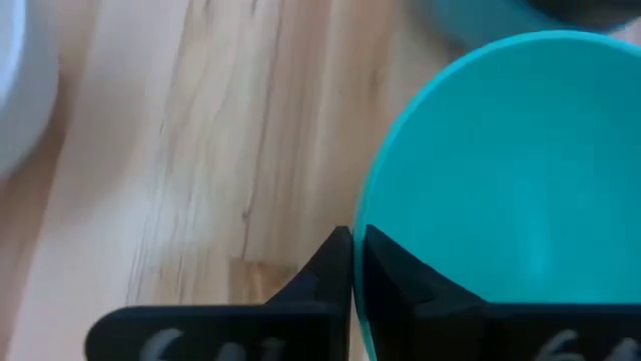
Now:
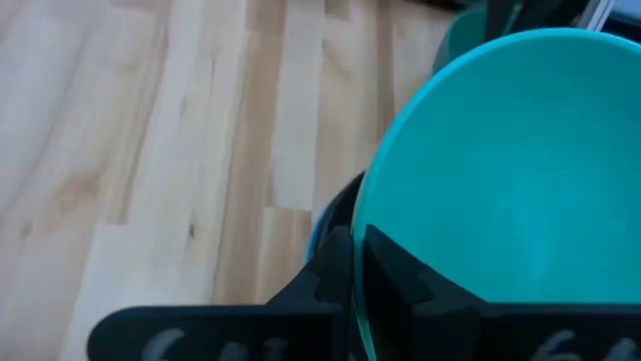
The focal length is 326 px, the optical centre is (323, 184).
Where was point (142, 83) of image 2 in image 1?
out of view
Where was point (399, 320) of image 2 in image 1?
on the gripper
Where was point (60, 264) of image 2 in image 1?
out of view
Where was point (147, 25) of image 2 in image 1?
out of view
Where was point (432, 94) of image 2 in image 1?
moved
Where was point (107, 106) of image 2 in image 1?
out of view
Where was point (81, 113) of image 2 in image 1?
out of view
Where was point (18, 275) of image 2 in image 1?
out of view
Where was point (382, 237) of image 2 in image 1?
on the gripper
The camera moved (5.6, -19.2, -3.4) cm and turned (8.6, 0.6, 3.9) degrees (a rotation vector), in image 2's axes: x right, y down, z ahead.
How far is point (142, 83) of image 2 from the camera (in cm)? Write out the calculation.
Same point in image 1: out of view, so can't triangulate
Depth by eye ≈ 30.4 cm
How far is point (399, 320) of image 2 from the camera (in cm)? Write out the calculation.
Same point in image 1: it moves with the camera, so can't triangulate
Depth by eye ≈ 6.4 cm
